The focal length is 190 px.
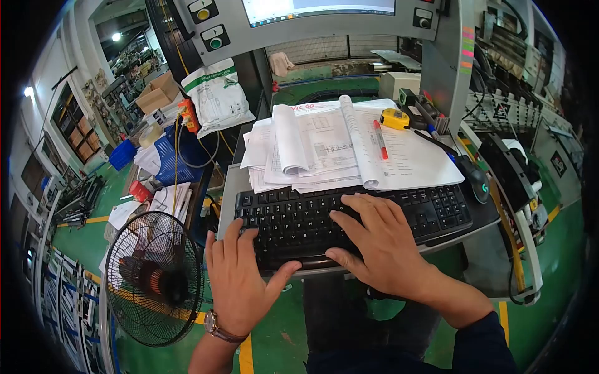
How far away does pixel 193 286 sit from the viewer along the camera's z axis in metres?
0.485

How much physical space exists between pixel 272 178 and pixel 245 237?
133mm

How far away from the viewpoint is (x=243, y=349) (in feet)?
3.210

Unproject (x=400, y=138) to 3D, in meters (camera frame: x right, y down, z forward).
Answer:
(0.215, -0.112, 0.383)

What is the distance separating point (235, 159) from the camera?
18.09 inches

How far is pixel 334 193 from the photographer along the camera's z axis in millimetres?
326

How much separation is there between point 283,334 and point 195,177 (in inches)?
44.95

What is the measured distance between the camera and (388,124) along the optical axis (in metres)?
0.406

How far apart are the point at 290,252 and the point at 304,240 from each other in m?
0.029

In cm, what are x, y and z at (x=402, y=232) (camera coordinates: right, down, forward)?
(13.3, 5.9, 23.1)

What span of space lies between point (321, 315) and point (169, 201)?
0.837 meters

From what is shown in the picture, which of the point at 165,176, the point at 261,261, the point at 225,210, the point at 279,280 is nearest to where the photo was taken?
the point at 279,280

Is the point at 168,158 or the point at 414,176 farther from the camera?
the point at 168,158

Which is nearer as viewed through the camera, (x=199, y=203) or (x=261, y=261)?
(x=261, y=261)

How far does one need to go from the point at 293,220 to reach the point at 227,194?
16.8 cm

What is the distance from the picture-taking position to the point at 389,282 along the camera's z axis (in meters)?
0.207

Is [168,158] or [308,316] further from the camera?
[168,158]

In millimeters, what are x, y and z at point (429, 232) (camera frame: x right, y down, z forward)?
(203, 71, 259)

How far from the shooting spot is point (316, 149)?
15.04 inches

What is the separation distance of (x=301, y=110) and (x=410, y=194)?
35.7cm

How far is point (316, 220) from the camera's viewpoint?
0.994ft

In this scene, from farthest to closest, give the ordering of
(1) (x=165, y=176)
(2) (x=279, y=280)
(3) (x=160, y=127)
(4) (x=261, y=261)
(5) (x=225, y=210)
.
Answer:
1. (1) (x=165, y=176)
2. (3) (x=160, y=127)
3. (5) (x=225, y=210)
4. (4) (x=261, y=261)
5. (2) (x=279, y=280)

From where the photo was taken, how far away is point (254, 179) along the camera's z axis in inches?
14.36
